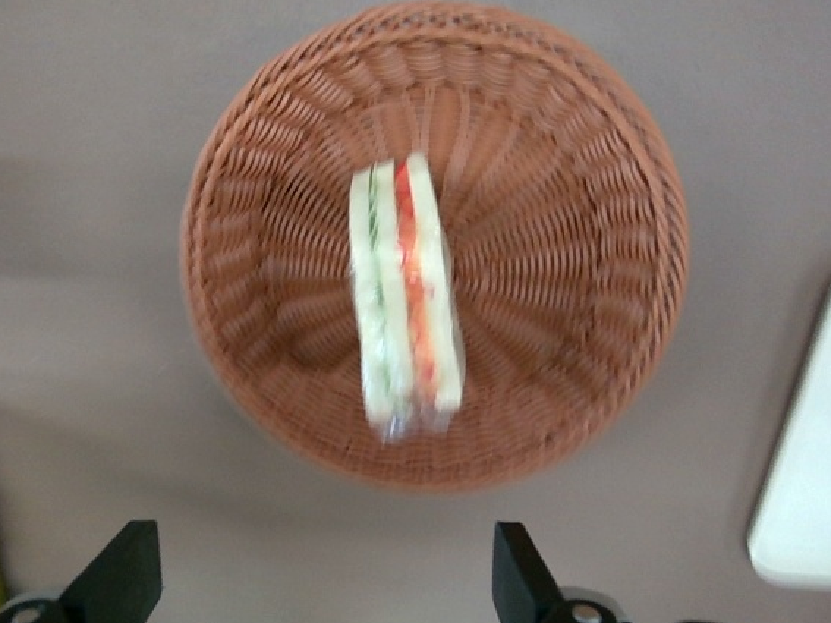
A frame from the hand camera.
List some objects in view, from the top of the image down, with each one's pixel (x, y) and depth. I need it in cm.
1. brown wicker basket: [564, 214], 35.2 cm
2. wrapped sandwich: [412, 364], 28.6 cm

